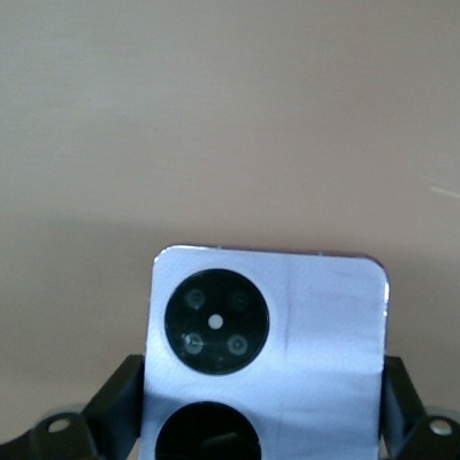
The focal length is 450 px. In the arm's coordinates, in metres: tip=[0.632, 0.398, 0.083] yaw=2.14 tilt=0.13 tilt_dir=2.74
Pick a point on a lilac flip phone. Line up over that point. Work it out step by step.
Lilac flip phone: pixel (266, 366)
Going straight down, the gripper lands at: (267, 373)
Error right in the image ≈ -0.002 m
Error up in the image ≈ 0.011 m
Image right, in the arm's axes = (cos(yaw), sin(yaw)) = (cos(2.14), sin(2.14)) = (-0.539, 0.842)
Image up, in the arm's axes = (-sin(yaw), cos(yaw)) = (-0.842, -0.539)
Move = error right * image right + error up * image up = -0.002 * (-0.539, 0.842) + 0.011 * (-0.842, -0.539) = (-0.008, -0.008) m
Goal = tip + move = (0.632, 0.398) + (-0.008, -0.008) = (0.624, 0.390) m
Length of the move = sqrt((-0.008)^2 + (-0.008)^2) = 0.011 m
Already lined up (within 0.02 m)? 0.011 < 0.02, so yes
